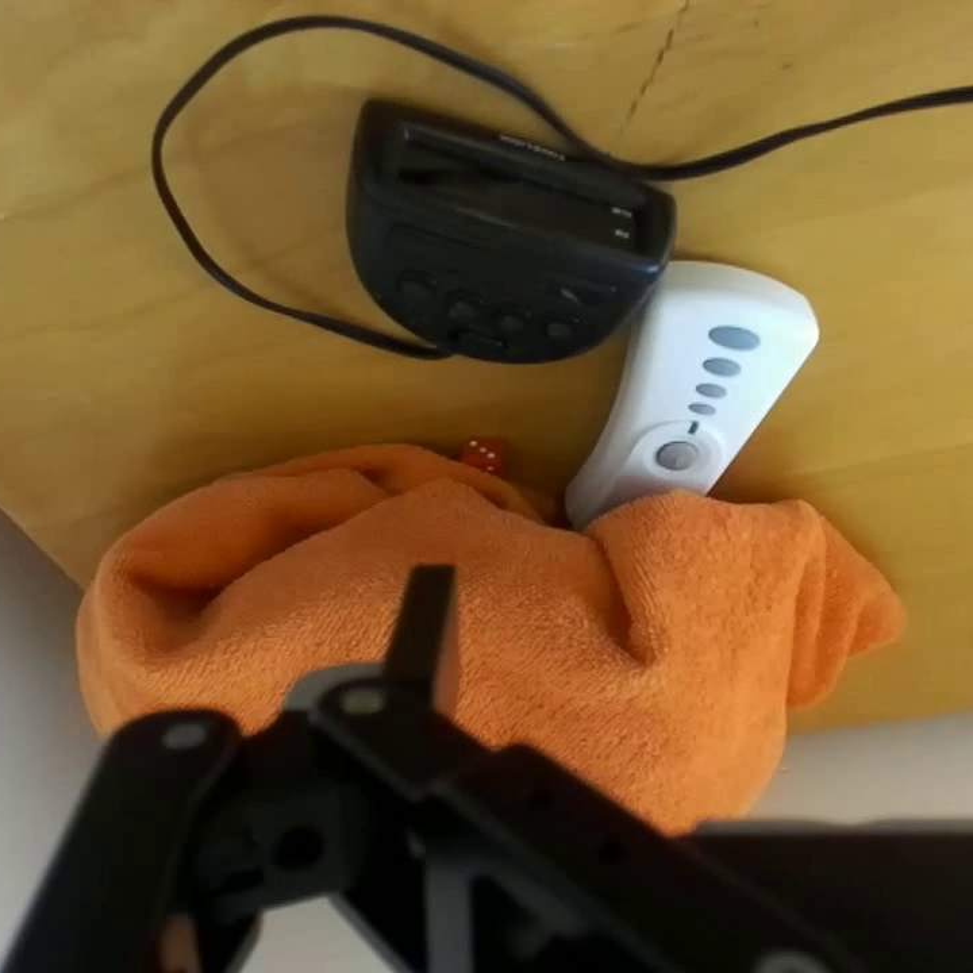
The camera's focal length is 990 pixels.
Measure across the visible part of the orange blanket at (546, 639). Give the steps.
Actual span ≈ 30.6 cm
Edge pixels: (95, 576), (836, 681)
Span in pixels = sqrt((836 - 95)^2 + (681 - 576)^2) = 748 px
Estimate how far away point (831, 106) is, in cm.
29.8
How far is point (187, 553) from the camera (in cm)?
35.4
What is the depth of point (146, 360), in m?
0.362
